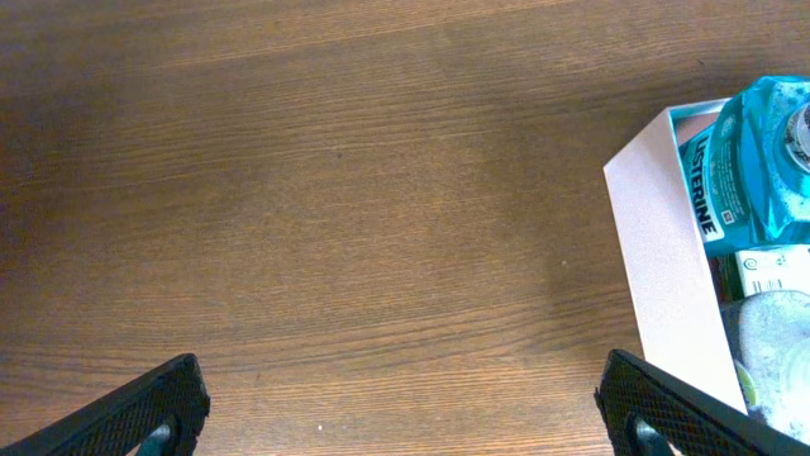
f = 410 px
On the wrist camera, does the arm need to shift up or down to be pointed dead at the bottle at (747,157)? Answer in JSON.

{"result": "up"}

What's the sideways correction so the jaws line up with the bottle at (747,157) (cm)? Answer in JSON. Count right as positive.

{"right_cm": 15.1}

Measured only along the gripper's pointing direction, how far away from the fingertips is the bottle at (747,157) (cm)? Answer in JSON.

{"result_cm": 10.5}

